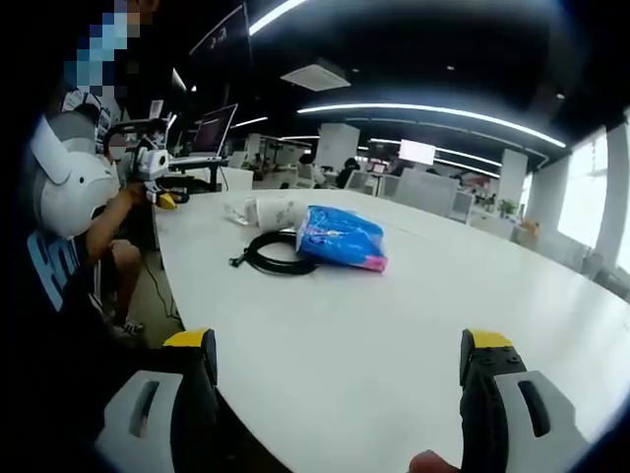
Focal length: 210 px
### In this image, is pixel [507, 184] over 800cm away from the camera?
No.

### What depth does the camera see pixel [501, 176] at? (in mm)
4094mm.

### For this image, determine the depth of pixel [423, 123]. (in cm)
443.0cm.

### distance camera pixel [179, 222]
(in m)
0.385m.

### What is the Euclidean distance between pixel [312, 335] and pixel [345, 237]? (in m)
0.161m.

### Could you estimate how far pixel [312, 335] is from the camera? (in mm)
180mm.

